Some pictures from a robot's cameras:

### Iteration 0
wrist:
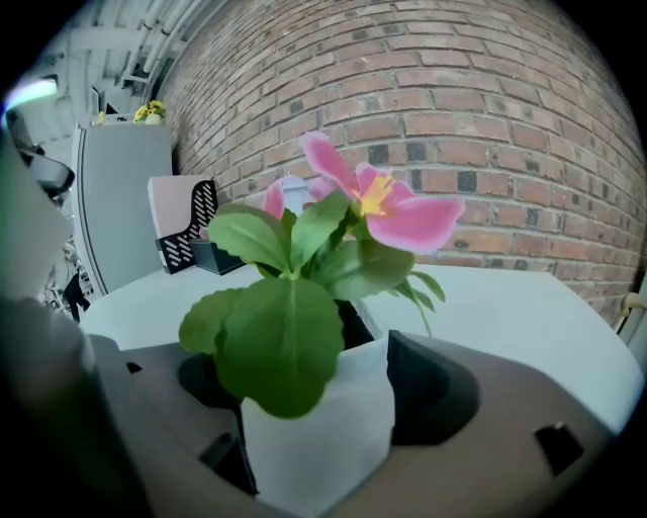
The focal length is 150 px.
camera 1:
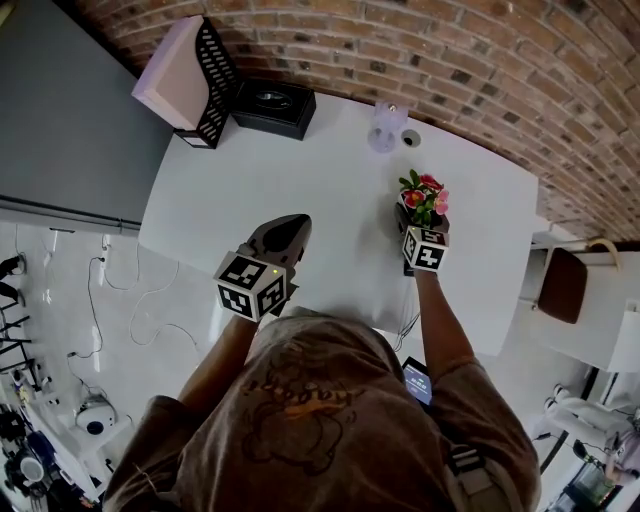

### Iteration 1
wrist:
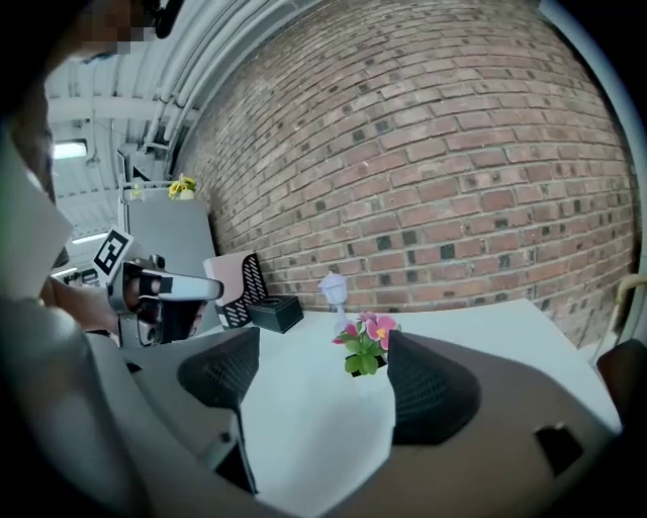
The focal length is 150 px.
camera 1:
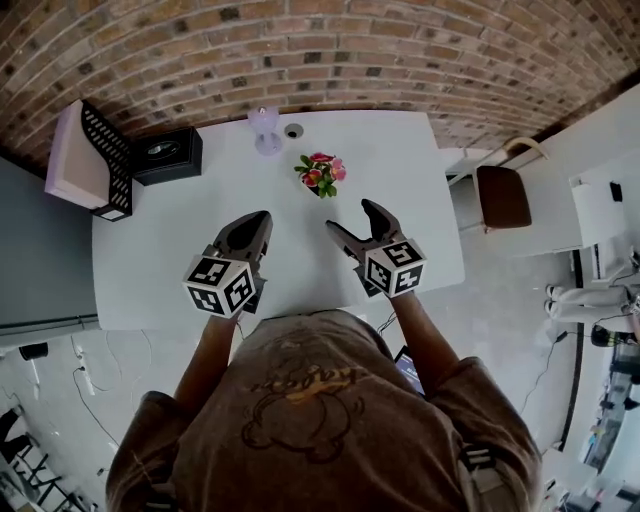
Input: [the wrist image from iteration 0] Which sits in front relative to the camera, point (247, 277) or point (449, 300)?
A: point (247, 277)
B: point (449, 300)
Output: B
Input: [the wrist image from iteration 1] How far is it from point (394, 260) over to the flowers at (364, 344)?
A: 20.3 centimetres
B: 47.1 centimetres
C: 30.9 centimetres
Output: C
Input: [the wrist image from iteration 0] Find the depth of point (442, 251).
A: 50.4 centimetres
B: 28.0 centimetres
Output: B
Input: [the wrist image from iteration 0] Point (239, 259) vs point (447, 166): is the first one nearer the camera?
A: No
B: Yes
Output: A
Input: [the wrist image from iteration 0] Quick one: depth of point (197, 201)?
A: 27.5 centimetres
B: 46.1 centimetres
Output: B
